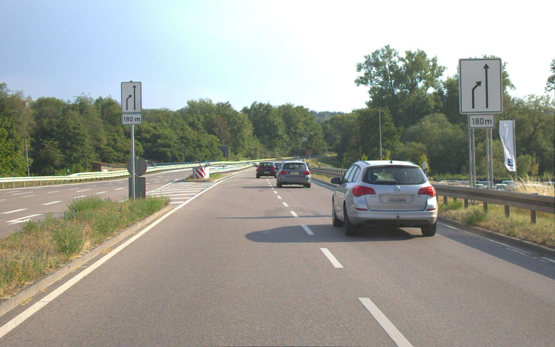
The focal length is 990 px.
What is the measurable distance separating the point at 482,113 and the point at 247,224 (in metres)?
9.30

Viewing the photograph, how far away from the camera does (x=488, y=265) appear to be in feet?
47.1

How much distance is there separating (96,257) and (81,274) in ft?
5.25

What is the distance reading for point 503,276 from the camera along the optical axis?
1296cm

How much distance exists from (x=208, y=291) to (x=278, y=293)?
2.64 ft

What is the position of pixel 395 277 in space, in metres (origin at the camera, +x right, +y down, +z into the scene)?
(1.55, 1.39, 12.89)

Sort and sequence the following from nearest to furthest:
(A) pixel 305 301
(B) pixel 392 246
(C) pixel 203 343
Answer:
(C) pixel 203 343 → (A) pixel 305 301 → (B) pixel 392 246

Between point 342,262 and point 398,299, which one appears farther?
point 342,262

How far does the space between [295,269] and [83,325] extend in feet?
16.5

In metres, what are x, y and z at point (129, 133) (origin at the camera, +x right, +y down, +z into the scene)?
(-4.23, -1.06, 28.74)

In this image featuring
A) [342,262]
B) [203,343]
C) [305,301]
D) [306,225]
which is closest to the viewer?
[203,343]

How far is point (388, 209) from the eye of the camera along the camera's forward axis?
18.0m

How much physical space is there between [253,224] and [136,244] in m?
5.74

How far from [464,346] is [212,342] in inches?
82.3

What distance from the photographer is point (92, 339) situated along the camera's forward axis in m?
8.35

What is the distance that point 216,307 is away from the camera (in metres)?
10.2

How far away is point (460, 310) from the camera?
9.98 meters

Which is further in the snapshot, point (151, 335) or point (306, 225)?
point (306, 225)

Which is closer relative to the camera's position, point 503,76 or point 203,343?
point 203,343

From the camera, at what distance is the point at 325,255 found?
1584cm

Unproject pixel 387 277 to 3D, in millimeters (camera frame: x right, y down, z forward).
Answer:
(1447, 1384, 12823)

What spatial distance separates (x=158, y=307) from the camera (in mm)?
10112

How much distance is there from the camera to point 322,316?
31.4 ft
